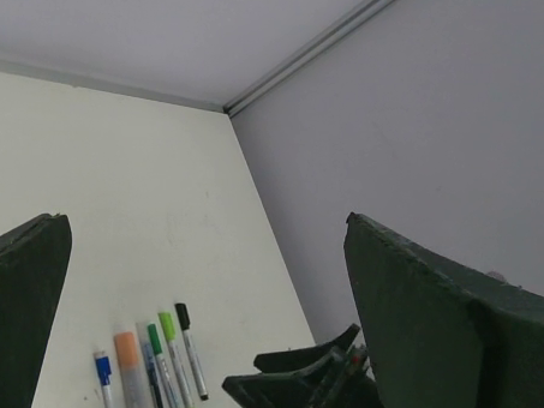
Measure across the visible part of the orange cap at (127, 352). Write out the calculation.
Actual size ≈ 4.6 cm
Edges: (123, 332), (130, 367)
Size in the image = √((130 - 123)² + (367 - 332)²) = 36 px
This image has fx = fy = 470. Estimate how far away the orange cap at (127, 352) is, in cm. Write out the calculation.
Depth = focal length · actual size / size in the image = 470 · 4.6 / 36 = 60.1 cm
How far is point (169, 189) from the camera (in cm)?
83.5
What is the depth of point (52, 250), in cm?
13.2
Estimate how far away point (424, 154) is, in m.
0.825
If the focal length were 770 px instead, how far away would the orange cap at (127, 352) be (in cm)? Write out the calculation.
Depth = focal length · actual size / size in the image = 770 · 4.6 / 36 = 98.4 cm
